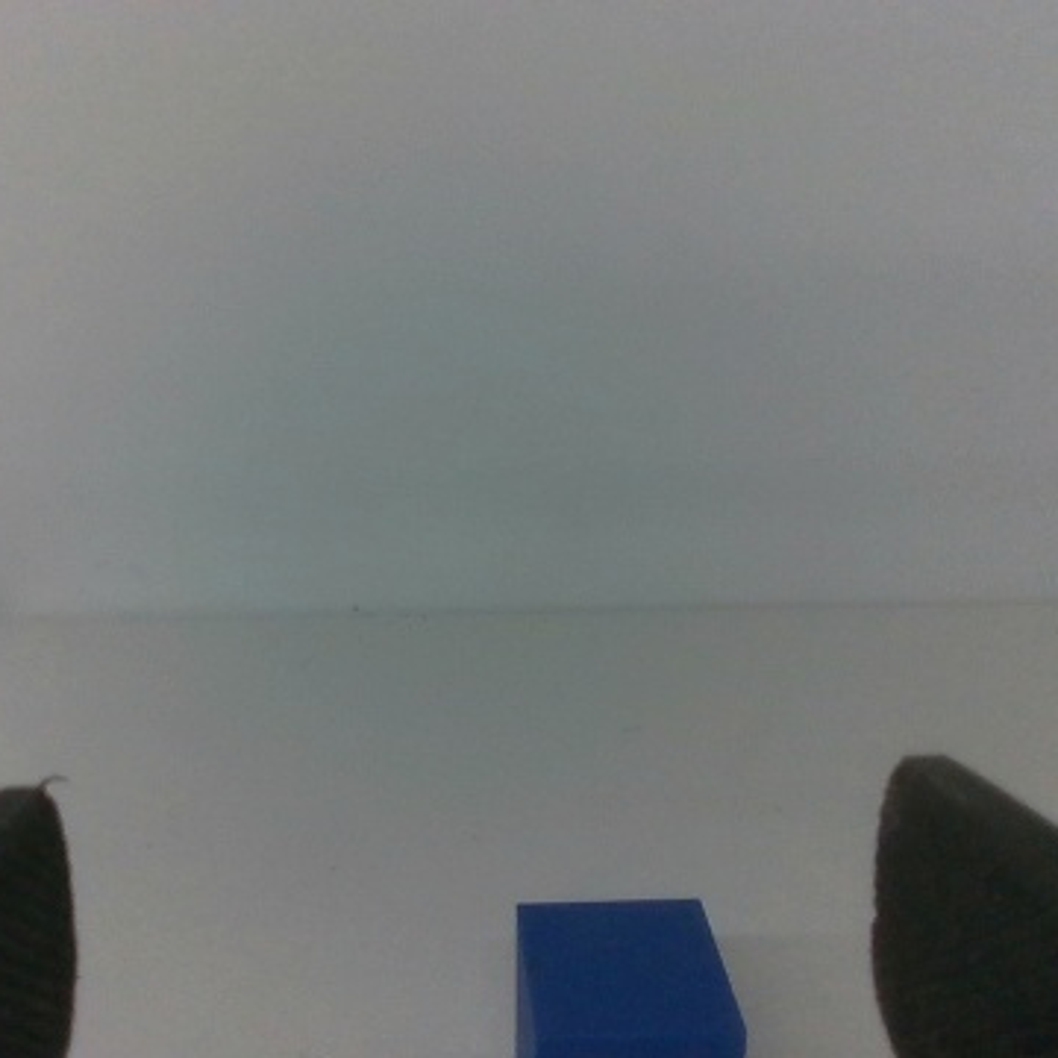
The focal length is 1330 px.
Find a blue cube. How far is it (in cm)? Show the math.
Position in the image: (627, 997)
Edge pixels: (518, 978), (727, 978)
Size in pixels = 727 - 518 = 209 px
Real size ~ 5.2 cm
Distance = focal length * real size / size in pixels = 1330 * 5.2 / 209 = 33.1 cm
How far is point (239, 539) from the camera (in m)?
0.642
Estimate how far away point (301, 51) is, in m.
0.558
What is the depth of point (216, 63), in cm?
56.1
